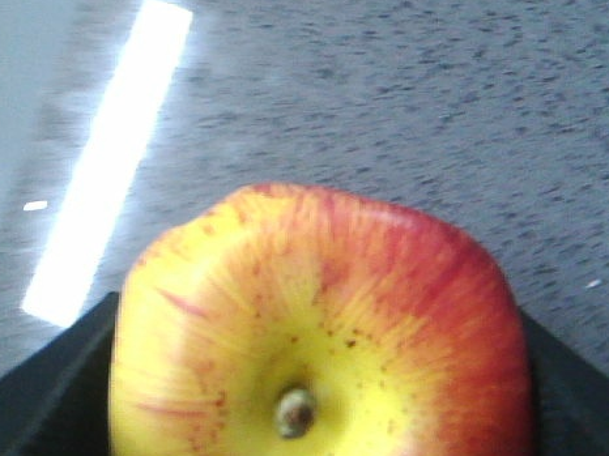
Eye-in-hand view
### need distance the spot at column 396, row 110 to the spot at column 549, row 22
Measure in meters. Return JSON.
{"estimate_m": 0.057}

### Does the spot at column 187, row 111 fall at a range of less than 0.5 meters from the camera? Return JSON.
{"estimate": true}

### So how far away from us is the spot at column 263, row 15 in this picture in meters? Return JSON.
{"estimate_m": 0.226}

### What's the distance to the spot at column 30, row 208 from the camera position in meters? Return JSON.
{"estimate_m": 0.221}

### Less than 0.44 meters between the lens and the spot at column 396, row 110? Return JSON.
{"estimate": true}

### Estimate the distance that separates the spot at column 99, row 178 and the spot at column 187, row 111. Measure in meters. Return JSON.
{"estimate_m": 0.038}

